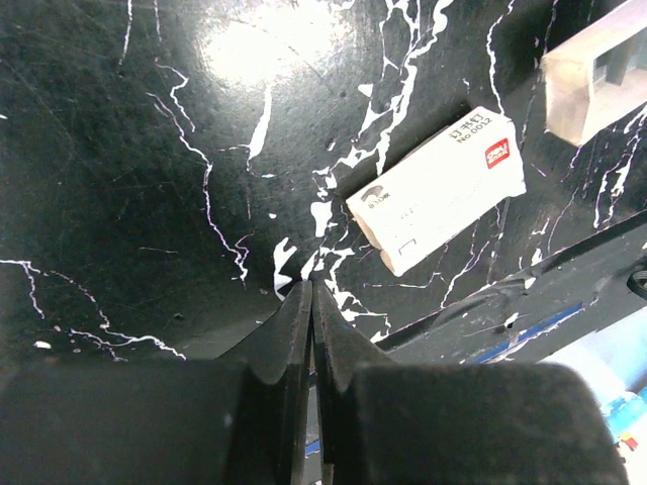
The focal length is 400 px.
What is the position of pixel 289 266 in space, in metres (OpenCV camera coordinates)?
(-0.009, 0.007, 0.141)

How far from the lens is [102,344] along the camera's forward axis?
0.13 m

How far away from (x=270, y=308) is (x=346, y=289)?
0.03 metres

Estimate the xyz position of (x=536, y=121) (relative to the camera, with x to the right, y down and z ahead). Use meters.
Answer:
(0.084, -0.047, 0.149)

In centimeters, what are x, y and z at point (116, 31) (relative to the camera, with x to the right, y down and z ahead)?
(-4.1, -4.4, 8.0)

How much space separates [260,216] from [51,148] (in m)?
0.06

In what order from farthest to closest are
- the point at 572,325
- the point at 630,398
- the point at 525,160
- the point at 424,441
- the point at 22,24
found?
the point at 630,398 → the point at 572,325 → the point at 525,160 → the point at 22,24 → the point at 424,441

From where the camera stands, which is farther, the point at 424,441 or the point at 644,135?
the point at 644,135

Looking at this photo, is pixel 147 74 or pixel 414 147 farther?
pixel 414 147

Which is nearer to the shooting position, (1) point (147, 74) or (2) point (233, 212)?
(1) point (147, 74)

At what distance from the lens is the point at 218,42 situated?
0.09 metres

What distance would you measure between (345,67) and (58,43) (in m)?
0.07

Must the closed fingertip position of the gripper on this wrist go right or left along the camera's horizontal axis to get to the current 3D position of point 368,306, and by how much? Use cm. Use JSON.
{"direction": "right", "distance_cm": 2.5}

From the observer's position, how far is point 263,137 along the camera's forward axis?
0.353ft

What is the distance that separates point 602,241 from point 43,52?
0.29 meters

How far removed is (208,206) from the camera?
0.11m

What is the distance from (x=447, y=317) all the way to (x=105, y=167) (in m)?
0.19

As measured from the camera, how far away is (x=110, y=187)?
0.10m

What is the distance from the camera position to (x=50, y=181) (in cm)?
9.2

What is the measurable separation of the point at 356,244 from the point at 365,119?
0.05 metres

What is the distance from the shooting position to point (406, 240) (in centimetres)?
12.9

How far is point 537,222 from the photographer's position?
19.3cm

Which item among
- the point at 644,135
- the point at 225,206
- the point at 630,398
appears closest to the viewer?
the point at 225,206

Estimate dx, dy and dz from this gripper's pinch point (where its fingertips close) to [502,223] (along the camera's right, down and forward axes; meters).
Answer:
(0.087, -0.028, 0.031)

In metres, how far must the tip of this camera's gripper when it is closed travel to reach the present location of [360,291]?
0.03

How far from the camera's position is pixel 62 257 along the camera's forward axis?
4.09 inches

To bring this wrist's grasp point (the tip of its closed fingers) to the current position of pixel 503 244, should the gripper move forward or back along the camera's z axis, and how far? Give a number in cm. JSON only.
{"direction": "forward", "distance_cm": 4.2}
